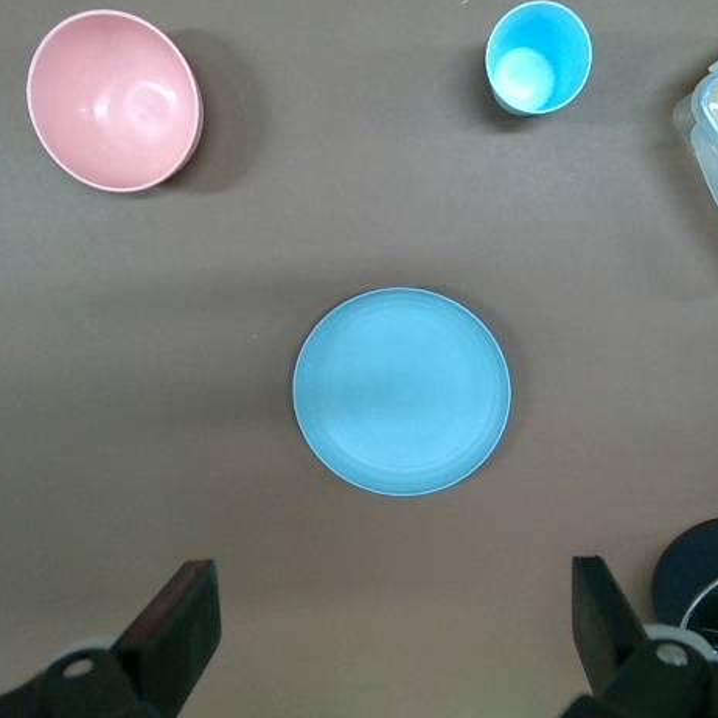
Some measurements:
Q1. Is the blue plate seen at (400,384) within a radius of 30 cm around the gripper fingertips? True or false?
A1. false

